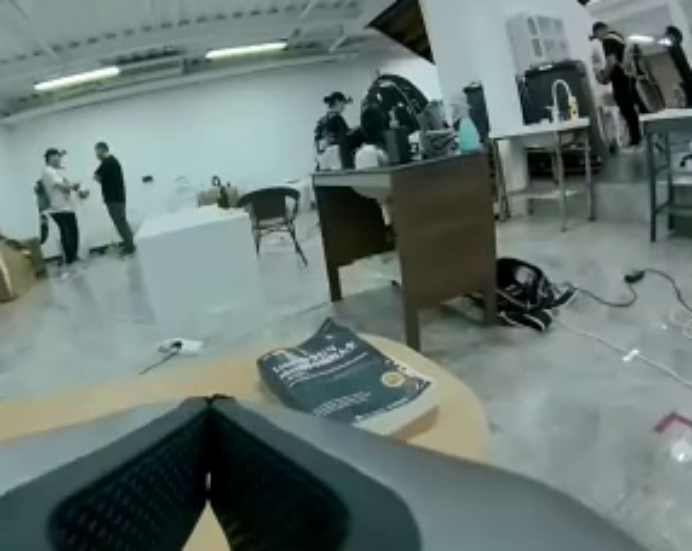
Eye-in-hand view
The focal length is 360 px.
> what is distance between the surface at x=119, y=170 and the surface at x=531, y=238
418 cm.
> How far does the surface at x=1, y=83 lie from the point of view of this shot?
254 cm.
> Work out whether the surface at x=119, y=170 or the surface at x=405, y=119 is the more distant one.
The surface at x=119, y=170.
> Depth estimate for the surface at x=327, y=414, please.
50 cm.
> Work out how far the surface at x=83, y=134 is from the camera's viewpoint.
341 cm.
